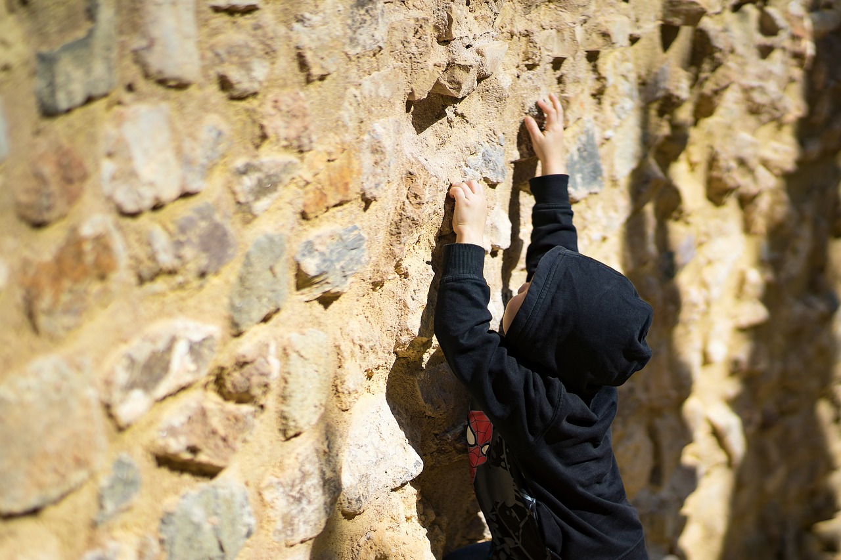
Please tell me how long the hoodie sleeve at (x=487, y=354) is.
36 centimeters.
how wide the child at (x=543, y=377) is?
32 centimeters.
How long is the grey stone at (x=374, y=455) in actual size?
19 centimeters.
